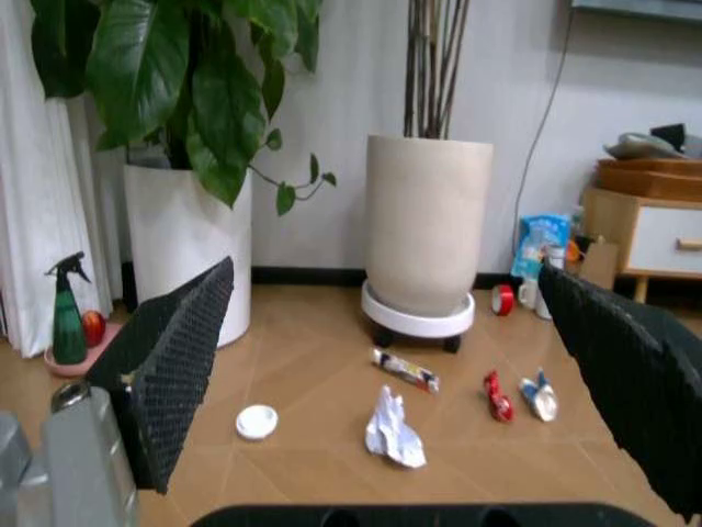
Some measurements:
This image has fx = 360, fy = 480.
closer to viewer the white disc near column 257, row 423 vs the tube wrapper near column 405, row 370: The white disc
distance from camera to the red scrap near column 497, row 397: 914 millimetres
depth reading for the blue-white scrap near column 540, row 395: 911 millimetres
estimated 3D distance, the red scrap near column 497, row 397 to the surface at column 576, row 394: 290 millimetres
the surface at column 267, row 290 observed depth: 1519 millimetres
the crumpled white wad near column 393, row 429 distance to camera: 786 millimetres
